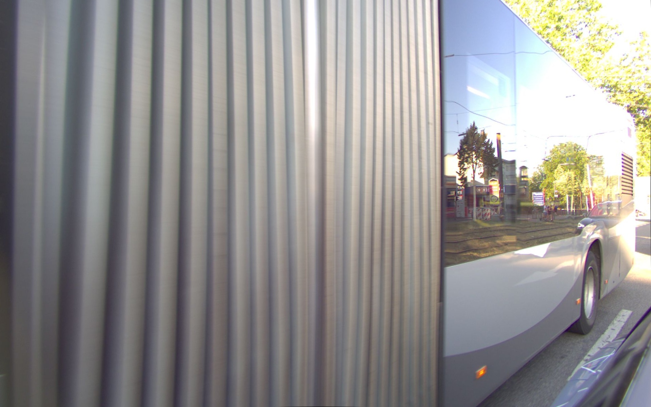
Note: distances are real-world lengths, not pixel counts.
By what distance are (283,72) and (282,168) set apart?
1.11 ft

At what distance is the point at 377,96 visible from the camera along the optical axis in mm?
1516

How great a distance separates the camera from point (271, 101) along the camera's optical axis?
116 centimetres

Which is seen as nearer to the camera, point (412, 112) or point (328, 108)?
point (328, 108)

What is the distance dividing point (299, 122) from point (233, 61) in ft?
0.94

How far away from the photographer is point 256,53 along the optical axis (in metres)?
1.10

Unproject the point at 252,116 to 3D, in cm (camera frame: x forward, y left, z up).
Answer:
(112, 23, 27)

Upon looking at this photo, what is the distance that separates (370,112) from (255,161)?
624 millimetres

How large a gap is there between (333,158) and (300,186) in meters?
0.17

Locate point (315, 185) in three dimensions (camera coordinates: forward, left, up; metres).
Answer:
(1.28, 0.02, 0.05)

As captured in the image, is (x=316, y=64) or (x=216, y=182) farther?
(x=316, y=64)

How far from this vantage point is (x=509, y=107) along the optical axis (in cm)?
234

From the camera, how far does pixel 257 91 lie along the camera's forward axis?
1.15 meters

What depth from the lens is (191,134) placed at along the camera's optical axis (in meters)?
1.05

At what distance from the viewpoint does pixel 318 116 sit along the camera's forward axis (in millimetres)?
1361

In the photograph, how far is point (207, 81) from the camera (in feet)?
3.32

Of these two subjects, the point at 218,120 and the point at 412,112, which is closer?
the point at 218,120

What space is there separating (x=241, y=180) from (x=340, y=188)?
511mm

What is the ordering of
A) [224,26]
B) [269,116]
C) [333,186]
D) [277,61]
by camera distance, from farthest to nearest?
[333,186]
[277,61]
[269,116]
[224,26]

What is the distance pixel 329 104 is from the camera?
135cm

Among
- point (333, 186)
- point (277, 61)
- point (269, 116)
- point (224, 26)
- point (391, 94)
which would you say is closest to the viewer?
point (224, 26)

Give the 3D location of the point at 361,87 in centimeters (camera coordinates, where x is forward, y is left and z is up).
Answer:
(147, -18, 47)

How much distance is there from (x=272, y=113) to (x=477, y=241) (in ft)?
16.4
